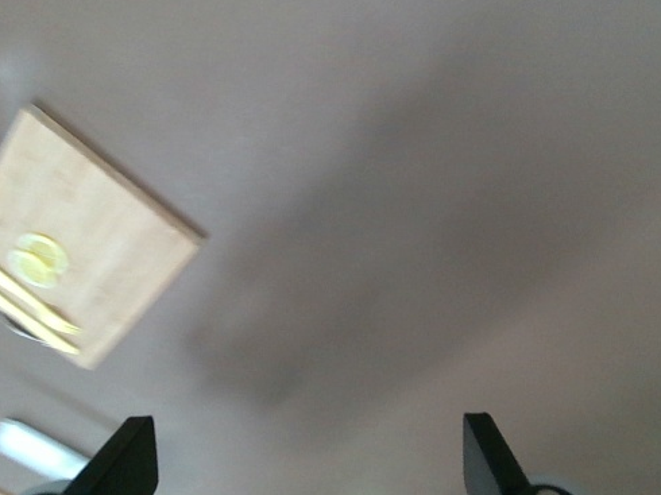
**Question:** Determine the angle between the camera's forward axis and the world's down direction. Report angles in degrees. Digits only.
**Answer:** 35

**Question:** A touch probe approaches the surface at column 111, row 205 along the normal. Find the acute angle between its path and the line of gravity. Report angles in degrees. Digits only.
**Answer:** 2

